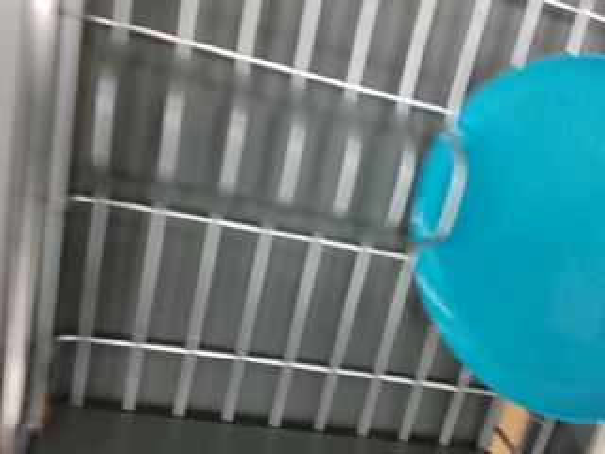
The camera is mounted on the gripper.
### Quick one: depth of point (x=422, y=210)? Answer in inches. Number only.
13.8

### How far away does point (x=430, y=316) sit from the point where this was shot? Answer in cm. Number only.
38.5

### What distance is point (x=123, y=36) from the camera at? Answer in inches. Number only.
11.9

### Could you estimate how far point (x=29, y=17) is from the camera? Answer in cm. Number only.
22.0

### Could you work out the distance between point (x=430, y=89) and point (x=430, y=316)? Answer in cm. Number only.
14.7

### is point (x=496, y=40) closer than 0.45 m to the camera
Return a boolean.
True

